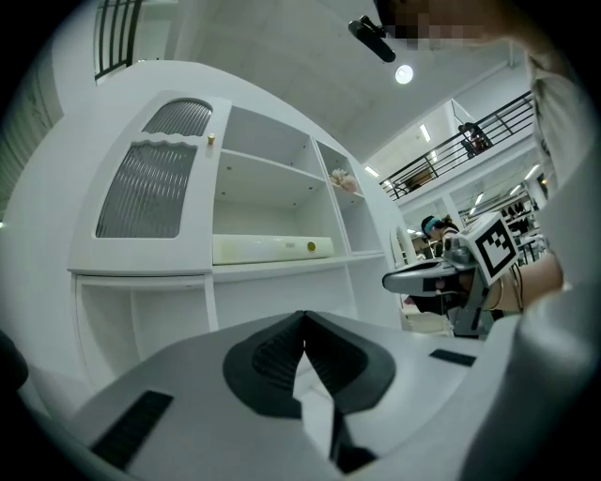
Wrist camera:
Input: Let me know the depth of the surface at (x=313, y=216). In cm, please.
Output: roughly 58.7 centimeters
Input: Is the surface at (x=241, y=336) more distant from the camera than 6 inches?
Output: no
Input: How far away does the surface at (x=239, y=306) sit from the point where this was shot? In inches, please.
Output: roughly 17.3 inches
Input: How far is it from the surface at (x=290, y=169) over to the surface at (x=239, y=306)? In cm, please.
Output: roughly 49.4 centimeters
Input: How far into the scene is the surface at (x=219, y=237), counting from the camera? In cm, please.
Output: roughly 25.1 centimeters
